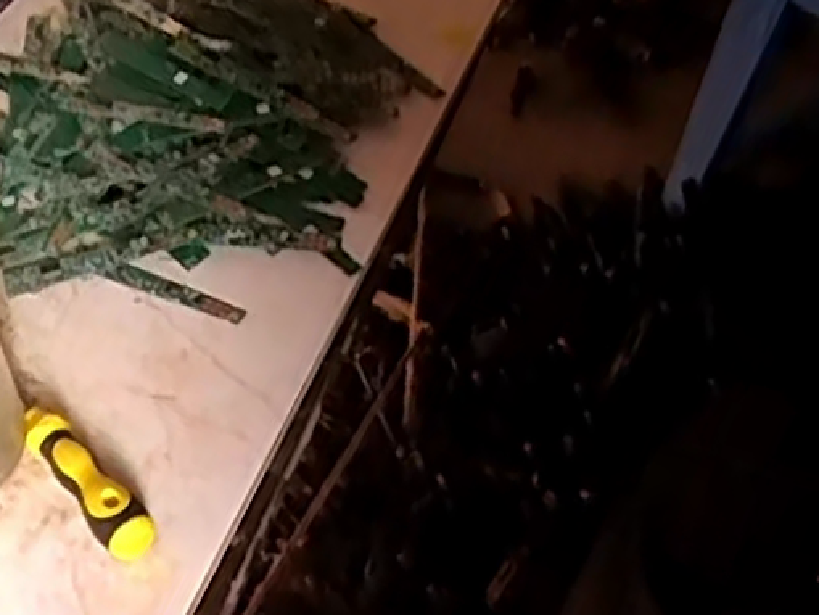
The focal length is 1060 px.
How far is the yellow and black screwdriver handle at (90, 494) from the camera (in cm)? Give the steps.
Edge pixels: (28, 408), (145, 555)
Actual size ≈ 7.9 cm
Size in the image = √((145 − 28)² + (555 − 408)²) = 188 px
Depth = focal length × actual size ÷ size in the image = 1060 × 7.9 ÷ 188 = 44.5 cm
